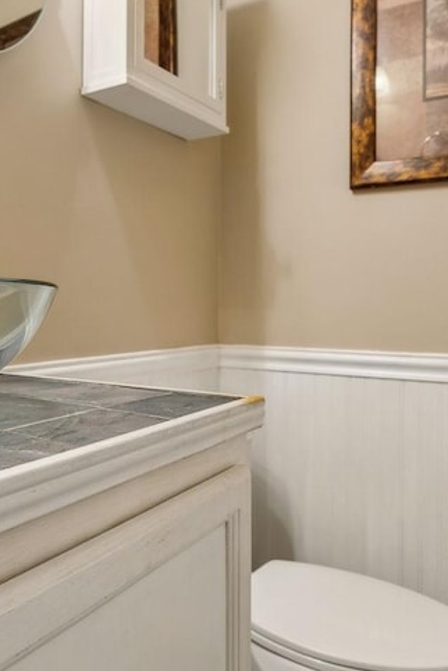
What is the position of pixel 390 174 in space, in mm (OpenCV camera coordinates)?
(384, -384, 1445)

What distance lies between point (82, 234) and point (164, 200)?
1.08ft

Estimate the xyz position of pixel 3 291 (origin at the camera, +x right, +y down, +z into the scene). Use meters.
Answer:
(-0.22, -0.04, 0.57)

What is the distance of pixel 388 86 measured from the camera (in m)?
1.44

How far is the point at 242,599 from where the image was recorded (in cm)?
70

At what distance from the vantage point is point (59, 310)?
111 centimetres

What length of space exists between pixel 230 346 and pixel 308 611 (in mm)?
734

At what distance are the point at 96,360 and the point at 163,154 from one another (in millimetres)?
545

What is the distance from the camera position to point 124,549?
49 cm

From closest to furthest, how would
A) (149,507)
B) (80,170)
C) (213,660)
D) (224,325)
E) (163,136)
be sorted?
(149,507), (213,660), (80,170), (163,136), (224,325)

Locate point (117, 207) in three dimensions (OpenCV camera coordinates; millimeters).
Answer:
(-233, -279, 1269)

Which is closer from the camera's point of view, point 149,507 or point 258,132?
point 149,507

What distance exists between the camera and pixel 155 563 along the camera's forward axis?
0.53 meters

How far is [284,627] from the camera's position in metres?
1.07

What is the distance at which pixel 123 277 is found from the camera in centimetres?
130

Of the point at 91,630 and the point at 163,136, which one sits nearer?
the point at 91,630

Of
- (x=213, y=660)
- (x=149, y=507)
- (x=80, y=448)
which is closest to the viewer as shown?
(x=80, y=448)

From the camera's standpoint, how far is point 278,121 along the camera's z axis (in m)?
1.60

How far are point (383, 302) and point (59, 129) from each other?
0.85 meters

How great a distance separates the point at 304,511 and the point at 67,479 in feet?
4.09

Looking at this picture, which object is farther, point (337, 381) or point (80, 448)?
point (337, 381)

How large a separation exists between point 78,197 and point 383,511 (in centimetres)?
100

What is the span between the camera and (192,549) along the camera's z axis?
23.4 inches
